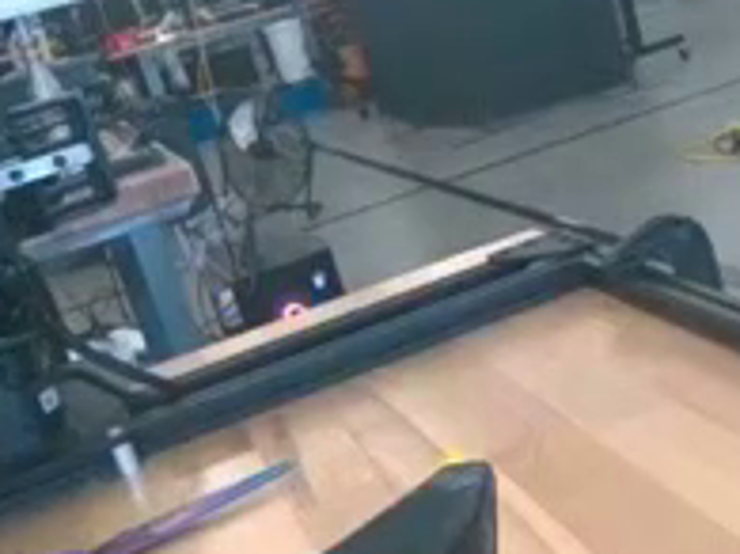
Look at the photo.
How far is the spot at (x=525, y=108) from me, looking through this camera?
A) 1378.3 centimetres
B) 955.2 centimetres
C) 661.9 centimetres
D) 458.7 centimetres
D) 458.7 centimetres
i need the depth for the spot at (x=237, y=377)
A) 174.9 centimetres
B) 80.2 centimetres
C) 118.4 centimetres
B) 80.2 centimetres
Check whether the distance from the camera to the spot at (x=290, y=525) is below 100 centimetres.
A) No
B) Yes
B) Yes
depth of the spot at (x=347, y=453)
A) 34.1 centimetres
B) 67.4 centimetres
B) 67.4 centimetres
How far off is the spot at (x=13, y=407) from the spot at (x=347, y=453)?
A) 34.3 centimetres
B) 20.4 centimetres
B) 20.4 centimetres
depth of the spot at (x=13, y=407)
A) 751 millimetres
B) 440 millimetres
A) 751 millimetres
